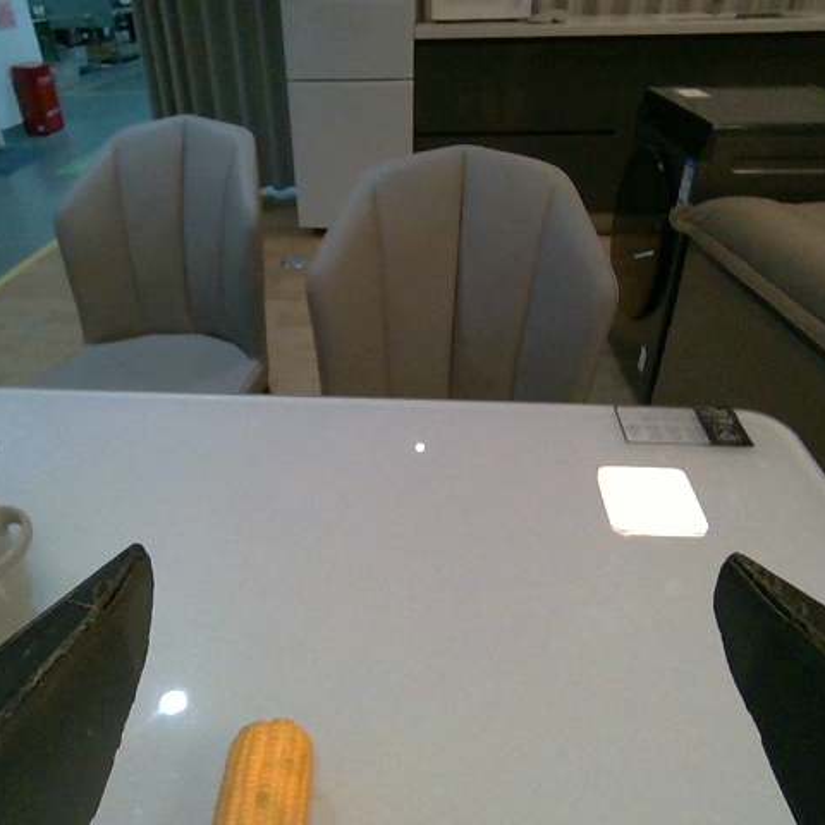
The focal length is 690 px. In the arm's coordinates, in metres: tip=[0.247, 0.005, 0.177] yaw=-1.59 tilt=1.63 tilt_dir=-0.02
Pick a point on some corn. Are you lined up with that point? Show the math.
Corn: pixel (267, 774)
Going straight down, the gripper lands: below the picture
Offset right in the picture ≈ -0.078 m
Offset up in the picture ≈ 0.170 m
Picture right, in the arm's axes = (cos(yaw), sin(yaw)) = (cos(-1.59), sin(-1.59)) = (-0.019, -1.000)
Picture up, in the arm's axes = (-sin(yaw), cos(yaw)) = (1.000, -0.019)
Move = offset right × picture right + offset up × picture up = -0.078 × (-0.019, -1.000) + 0.170 × (1.000, -0.019) = (0.171, 0.075) m
New position = tip + move = (0.247, 0.005) + (0.171, 0.075) = (0.418, 0.080) m
Distance to move = √(0.171² + 0.075²) = 0.187 m
Lined up (within 0.02 m)? 0.187 ≥ 0.02, so no
